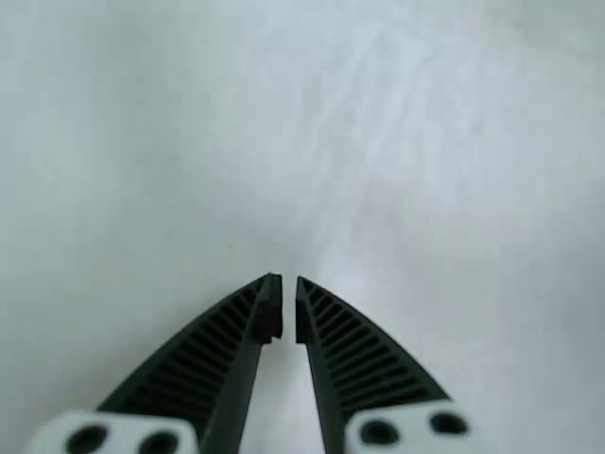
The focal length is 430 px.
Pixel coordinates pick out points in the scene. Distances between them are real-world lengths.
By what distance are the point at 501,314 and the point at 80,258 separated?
0.151 meters

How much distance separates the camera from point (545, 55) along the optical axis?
0.476 ft

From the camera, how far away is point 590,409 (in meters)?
0.130

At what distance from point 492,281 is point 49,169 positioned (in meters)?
0.169

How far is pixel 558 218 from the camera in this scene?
0.138 meters

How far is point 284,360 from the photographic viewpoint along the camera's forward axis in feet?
0.479

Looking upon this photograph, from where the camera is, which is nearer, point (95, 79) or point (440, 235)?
point (440, 235)

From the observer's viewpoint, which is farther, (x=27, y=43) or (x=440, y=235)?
(x=27, y=43)

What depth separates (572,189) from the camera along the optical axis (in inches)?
5.45

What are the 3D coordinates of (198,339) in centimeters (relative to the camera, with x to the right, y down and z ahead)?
(-2.5, 2.7, 10.3)

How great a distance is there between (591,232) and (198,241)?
13.2 centimetres

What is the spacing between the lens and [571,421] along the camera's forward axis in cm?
13.1

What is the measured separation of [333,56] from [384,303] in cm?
9.0

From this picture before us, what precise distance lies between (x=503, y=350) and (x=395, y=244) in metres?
0.047

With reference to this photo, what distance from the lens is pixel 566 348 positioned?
0.133 metres

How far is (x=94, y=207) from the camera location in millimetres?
164

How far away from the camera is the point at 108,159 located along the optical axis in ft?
0.543

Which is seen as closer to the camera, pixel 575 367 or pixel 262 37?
pixel 575 367

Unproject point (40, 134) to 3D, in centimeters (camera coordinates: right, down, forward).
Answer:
(-10.5, -3.7, 17.1)

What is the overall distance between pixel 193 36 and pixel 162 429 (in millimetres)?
144

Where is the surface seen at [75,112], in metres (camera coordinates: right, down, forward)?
(-0.091, -0.045, 0.170)
